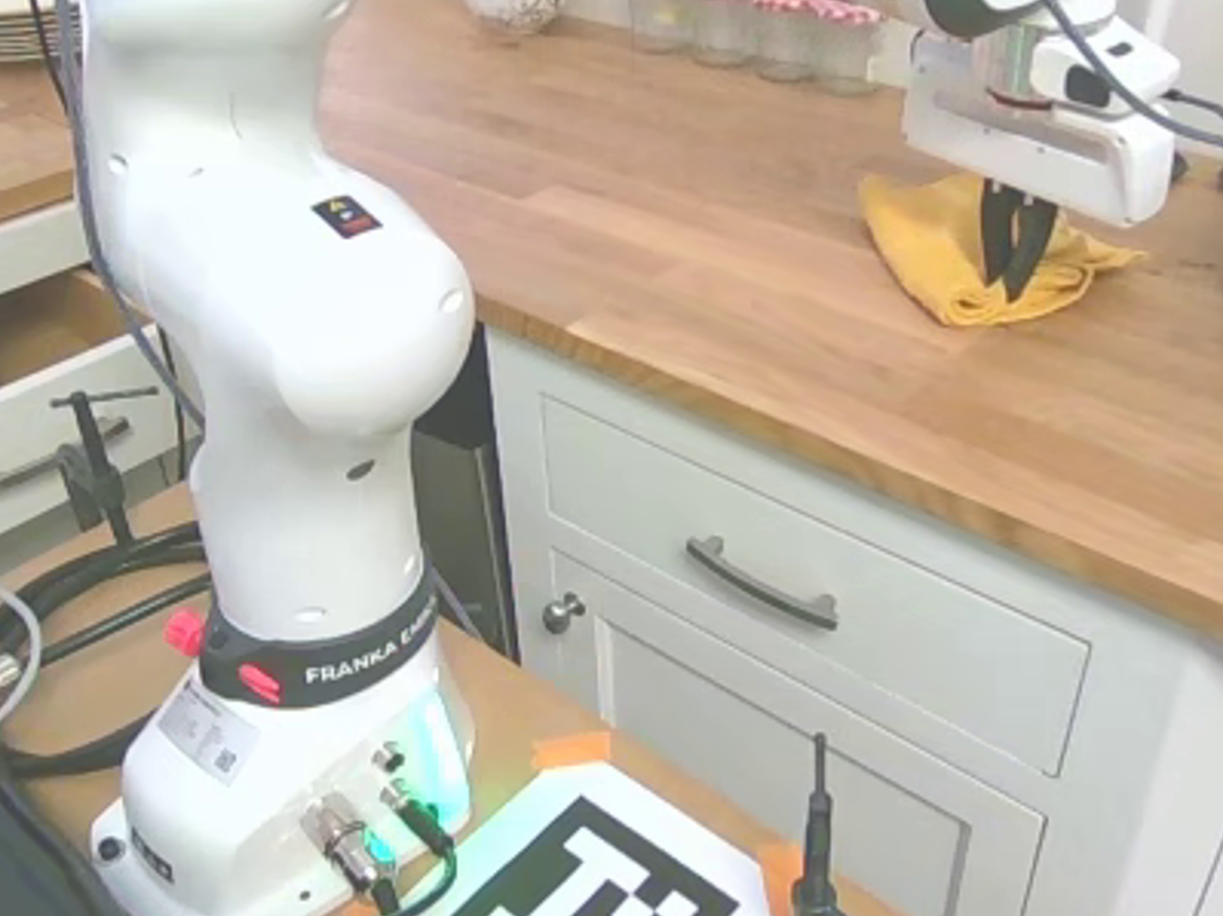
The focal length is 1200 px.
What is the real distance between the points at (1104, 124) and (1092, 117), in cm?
0.9
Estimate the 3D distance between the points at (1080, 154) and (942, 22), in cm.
15.6
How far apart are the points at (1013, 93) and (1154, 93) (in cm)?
8.5
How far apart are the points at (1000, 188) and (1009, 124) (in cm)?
5.2
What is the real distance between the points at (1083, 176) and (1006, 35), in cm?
10.7
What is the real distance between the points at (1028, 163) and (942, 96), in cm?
8.3
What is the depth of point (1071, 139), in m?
0.79
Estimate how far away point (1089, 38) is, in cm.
75.1
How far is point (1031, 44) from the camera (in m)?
0.75
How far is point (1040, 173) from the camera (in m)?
0.81
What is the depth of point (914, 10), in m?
0.70
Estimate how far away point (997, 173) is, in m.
0.84
